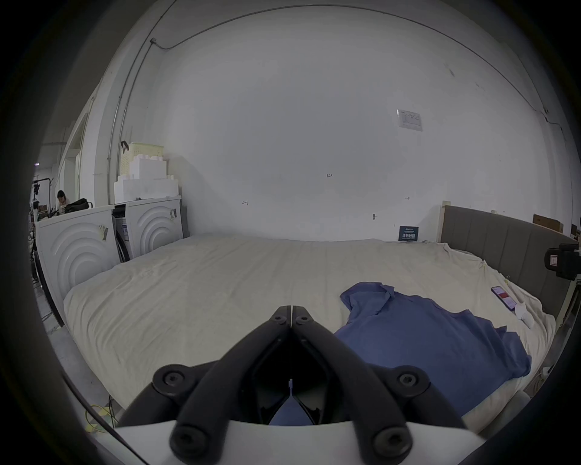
Relative to the camera, the spot at x=305, y=278 sits at a depth of 631 mm.
Relative to the camera, the spot at x=354, y=182 sits at a depth of 1136 mm.
Relative to the camera, the spot at x=354, y=170 sits at a depth of 1119 mm.
Relative to the camera, the spot at x=342, y=195 sits at a depth of 1171 mm.
Relative to the camera, the spot at x=186, y=175 sits at a depth of 1335 mm.
Relative to the camera, the spot at x=247, y=164 sits at a depth of 1227 mm.
